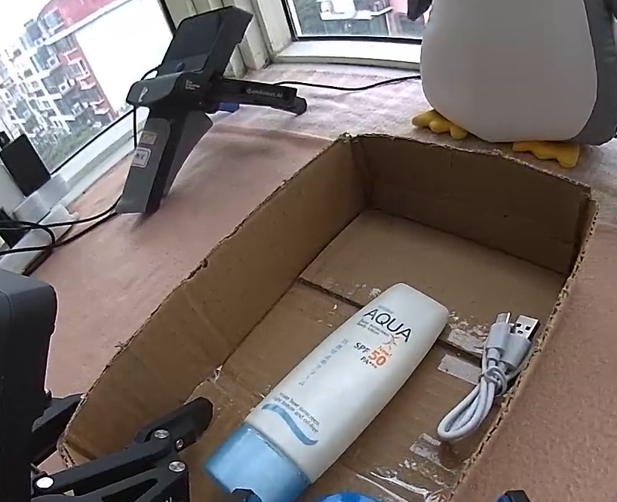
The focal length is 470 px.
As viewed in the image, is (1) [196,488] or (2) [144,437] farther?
(1) [196,488]

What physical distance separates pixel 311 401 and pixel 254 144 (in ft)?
1.081

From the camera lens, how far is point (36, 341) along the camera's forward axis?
0.118 m

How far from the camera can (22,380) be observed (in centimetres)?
11.3

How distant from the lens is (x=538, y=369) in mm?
213

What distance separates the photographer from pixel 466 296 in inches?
10.02

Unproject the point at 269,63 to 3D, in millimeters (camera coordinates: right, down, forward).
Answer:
(-65, -285, 661)

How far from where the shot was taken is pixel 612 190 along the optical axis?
11.81 inches

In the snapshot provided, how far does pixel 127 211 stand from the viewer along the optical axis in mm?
416

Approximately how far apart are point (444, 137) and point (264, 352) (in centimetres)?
25.4

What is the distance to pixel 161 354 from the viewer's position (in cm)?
23.6

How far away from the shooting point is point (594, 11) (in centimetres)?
26.5

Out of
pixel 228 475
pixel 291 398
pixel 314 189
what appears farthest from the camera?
pixel 314 189

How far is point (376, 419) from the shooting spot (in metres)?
0.215

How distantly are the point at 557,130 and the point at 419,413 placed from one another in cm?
25.7

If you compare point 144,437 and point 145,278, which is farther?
point 145,278

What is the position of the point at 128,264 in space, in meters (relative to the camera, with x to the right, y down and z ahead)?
(-0.157, 0.005, 0.387)

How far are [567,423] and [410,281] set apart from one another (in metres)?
0.123

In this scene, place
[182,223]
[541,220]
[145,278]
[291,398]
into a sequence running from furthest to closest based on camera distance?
[182,223]
[145,278]
[541,220]
[291,398]

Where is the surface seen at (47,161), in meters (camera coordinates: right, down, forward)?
(-0.343, -0.139, 0.544)

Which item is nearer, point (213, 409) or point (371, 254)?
point (213, 409)

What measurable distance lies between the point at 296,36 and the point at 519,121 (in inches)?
16.38

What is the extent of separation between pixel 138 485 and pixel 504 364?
0.172m
